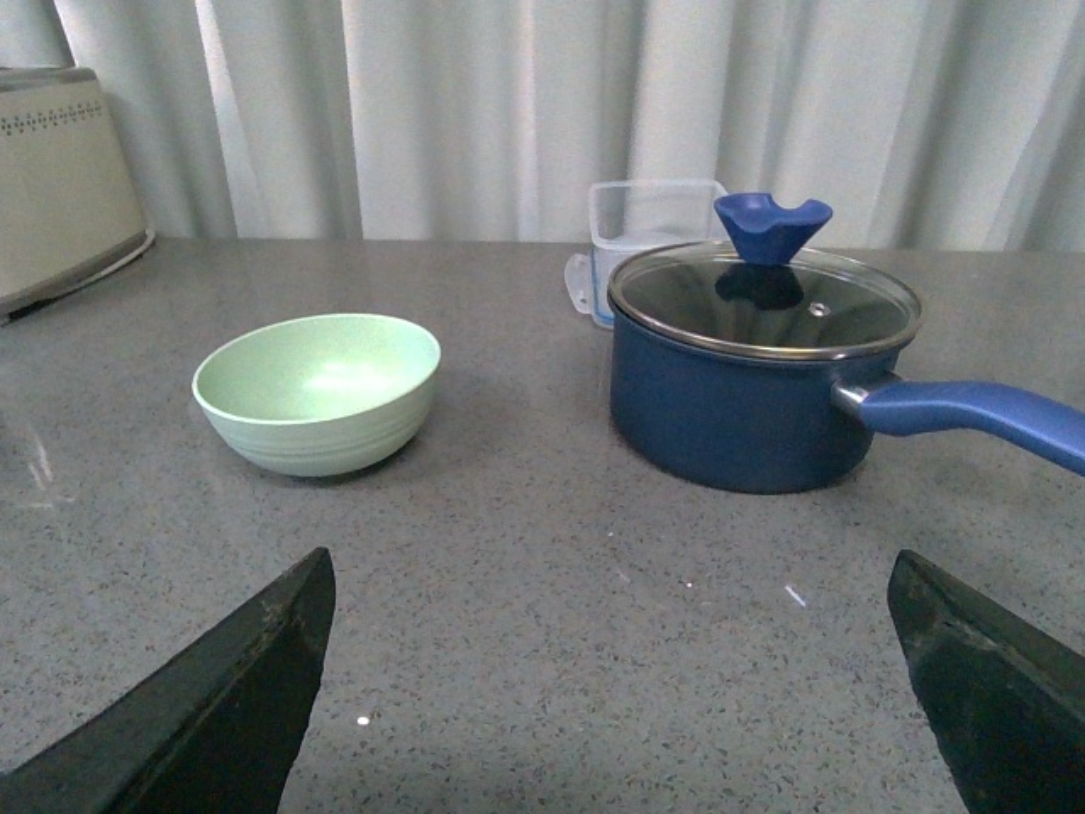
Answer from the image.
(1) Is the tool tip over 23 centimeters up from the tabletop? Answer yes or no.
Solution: No
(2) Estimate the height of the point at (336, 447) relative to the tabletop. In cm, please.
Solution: 3.6 centimeters
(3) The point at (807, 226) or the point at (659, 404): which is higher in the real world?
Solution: The point at (807, 226)
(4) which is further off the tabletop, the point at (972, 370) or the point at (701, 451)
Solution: The point at (701, 451)
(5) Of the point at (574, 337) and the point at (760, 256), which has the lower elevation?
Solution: The point at (574, 337)
